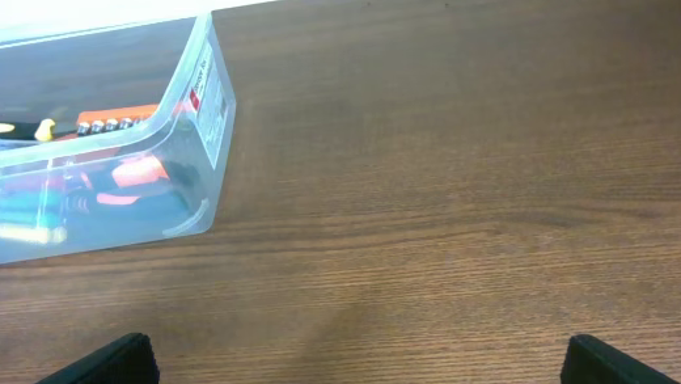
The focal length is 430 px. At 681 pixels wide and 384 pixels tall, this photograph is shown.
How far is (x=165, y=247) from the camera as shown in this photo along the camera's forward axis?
303mm

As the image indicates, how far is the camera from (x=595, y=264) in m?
0.239

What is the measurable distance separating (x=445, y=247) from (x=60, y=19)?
62.5 cm

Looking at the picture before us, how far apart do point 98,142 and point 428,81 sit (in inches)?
10.77

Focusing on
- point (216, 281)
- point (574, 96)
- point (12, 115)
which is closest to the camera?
point (216, 281)

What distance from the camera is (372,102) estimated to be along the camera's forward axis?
38.2 centimetres

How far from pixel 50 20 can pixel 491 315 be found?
68.2cm

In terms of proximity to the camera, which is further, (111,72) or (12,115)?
(111,72)

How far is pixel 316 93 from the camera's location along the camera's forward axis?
0.406 meters

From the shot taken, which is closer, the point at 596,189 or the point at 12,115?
the point at 596,189

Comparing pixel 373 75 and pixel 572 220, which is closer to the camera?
pixel 572 220

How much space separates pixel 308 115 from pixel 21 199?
0.217 meters

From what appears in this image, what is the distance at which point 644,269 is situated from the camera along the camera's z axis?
9.15 inches

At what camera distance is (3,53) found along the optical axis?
60.0 centimetres

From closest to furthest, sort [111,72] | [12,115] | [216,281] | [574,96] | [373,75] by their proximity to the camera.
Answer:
[216,281] → [574,96] → [373,75] → [12,115] → [111,72]

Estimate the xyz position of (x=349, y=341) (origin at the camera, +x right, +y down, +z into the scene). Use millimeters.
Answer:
(5, 83, 233)

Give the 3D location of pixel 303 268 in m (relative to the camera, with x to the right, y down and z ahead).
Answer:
(-0.023, 0.048, 0.271)

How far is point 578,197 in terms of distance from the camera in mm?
274

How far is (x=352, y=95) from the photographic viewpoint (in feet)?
1.300

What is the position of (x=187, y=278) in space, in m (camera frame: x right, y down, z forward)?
(-0.099, 0.057, 0.281)

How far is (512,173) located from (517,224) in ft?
0.153

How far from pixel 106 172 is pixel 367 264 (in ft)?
0.541

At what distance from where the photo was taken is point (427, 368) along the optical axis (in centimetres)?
21.5
